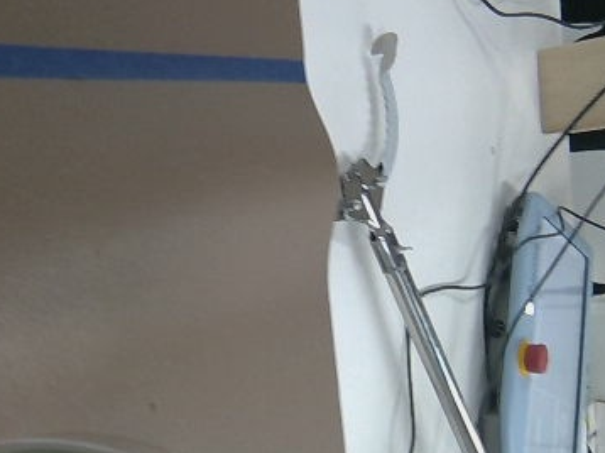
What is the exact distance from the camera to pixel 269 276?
32.8cm

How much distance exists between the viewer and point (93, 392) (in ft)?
0.83

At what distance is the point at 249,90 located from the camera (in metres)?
0.33

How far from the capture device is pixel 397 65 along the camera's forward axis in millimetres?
650

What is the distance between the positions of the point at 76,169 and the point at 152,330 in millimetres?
62

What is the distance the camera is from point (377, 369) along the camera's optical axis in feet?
1.96

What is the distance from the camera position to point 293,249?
34.2 cm

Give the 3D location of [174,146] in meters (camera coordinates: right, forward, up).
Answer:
(-0.047, 0.289, 0.029)

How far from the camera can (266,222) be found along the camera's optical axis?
12.90 inches

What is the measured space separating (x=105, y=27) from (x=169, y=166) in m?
0.05

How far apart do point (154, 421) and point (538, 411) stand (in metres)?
0.60

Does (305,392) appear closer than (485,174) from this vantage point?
Yes

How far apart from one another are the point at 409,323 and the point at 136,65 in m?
0.37

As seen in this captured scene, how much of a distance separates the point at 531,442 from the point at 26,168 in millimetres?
658

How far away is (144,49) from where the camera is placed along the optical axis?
28.1 cm

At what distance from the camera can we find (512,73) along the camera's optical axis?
84.9 cm

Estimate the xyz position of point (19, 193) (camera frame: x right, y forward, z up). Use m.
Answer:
(-0.085, 0.235, 0.010)

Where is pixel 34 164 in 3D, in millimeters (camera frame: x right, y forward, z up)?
(-82, 240, 19)

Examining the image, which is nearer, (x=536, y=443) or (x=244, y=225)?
(x=244, y=225)

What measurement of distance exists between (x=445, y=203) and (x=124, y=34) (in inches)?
18.69

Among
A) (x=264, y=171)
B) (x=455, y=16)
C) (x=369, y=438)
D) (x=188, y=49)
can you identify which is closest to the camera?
(x=188, y=49)

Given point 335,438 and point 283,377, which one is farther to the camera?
point 335,438

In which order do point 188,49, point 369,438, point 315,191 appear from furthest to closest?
point 369,438 → point 315,191 → point 188,49
